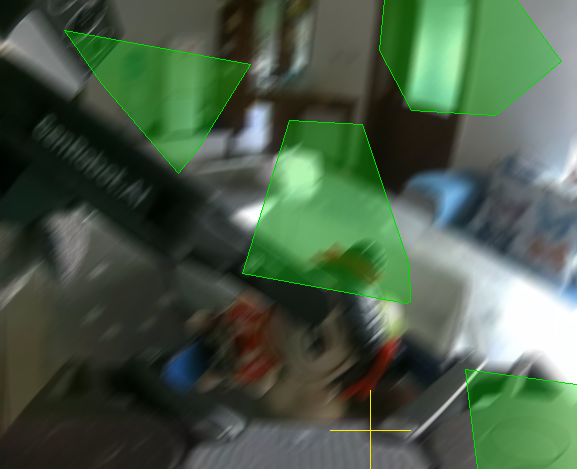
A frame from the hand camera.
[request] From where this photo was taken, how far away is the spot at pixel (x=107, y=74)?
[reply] 3.42 meters from the camera.
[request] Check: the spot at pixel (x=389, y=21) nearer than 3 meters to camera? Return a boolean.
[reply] True
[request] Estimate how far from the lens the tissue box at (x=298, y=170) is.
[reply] Maybe 0.68 meters.
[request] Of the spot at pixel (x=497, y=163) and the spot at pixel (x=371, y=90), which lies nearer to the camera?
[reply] the spot at pixel (x=497, y=163)
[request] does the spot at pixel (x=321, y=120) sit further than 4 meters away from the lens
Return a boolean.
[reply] False
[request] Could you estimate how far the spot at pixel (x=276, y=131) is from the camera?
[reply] I'd say 3.33 meters.
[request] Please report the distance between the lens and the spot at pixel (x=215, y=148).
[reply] I'd say 3.81 meters.
